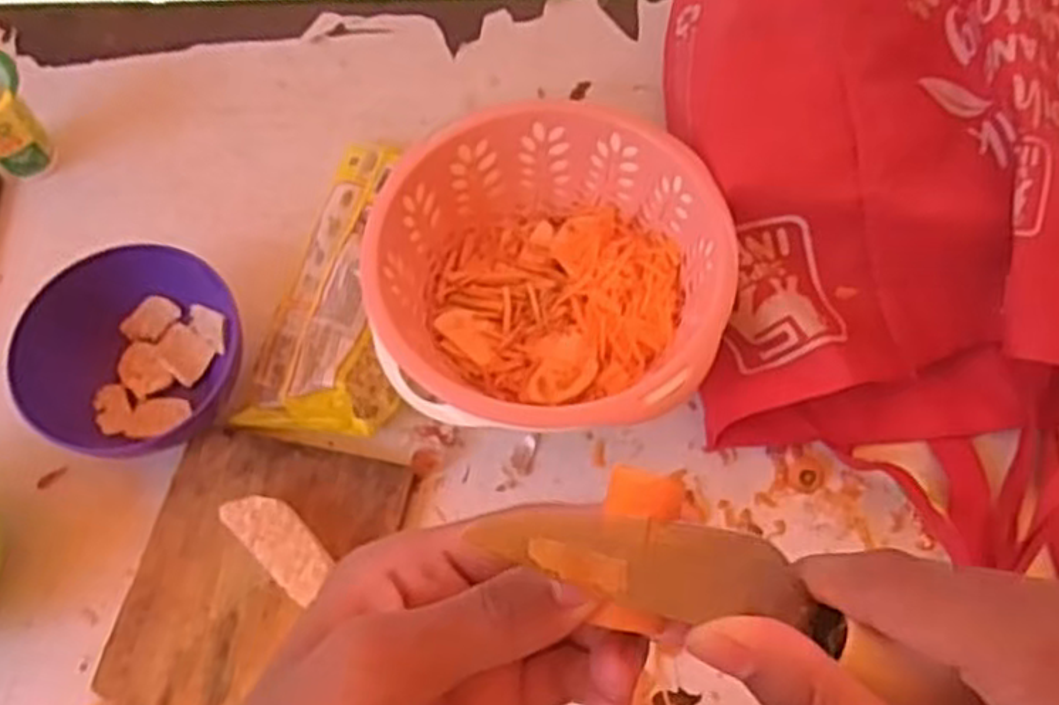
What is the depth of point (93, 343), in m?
0.652
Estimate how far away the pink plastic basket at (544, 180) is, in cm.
68.7
